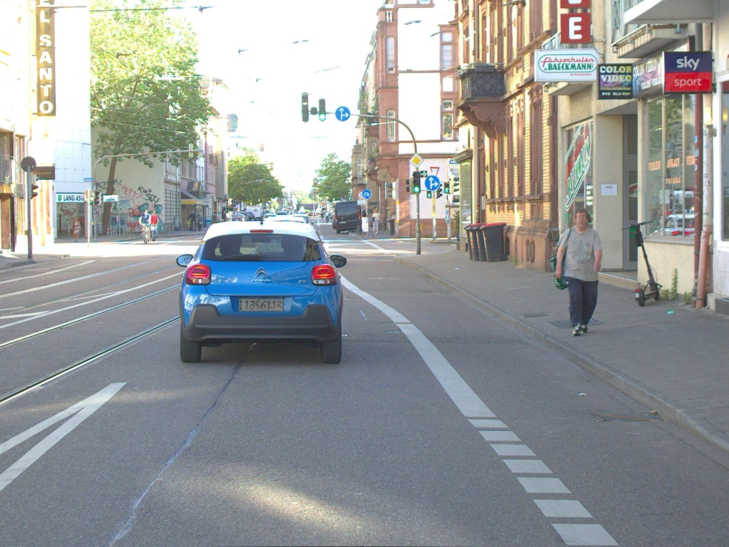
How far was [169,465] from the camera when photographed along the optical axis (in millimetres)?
9542

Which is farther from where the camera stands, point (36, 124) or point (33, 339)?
point (36, 124)

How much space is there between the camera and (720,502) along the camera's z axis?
8.83m

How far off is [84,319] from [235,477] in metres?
13.1

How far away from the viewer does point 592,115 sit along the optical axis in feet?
107

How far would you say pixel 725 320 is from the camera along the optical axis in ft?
62.3

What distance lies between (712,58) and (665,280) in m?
4.05

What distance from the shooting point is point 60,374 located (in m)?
14.9

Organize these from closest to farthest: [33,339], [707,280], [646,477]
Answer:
[646,477] → [33,339] → [707,280]

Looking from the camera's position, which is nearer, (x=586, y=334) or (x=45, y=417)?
(x=45, y=417)

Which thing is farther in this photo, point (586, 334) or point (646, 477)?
point (586, 334)

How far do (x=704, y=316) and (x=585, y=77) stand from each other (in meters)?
10.00

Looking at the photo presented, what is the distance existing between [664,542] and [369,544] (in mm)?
1464

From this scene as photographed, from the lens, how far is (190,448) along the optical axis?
10.4 meters

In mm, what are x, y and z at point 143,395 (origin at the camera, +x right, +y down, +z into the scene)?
(-1869, 1025, 13201)

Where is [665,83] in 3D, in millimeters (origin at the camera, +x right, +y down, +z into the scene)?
(4691, -2938, 24372)

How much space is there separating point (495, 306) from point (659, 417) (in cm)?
1390

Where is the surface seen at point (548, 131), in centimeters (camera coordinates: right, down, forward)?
(452, -346, 3847)

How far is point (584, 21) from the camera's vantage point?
95.2 feet

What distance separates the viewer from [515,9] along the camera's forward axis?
46292 mm

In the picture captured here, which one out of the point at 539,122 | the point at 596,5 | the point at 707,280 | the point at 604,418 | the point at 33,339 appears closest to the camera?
the point at 604,418

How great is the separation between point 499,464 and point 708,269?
12.9 meters

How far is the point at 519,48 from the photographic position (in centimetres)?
4469
